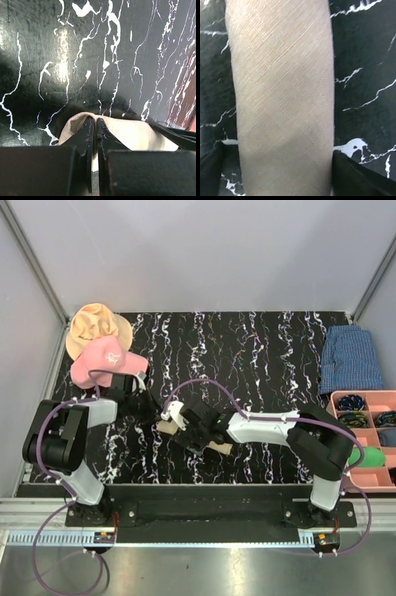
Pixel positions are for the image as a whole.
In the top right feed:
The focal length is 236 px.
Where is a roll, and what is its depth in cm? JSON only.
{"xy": [281, 98], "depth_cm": 11.5}
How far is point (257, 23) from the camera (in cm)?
10.9
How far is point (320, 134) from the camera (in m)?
0.124
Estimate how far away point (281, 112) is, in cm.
11.7
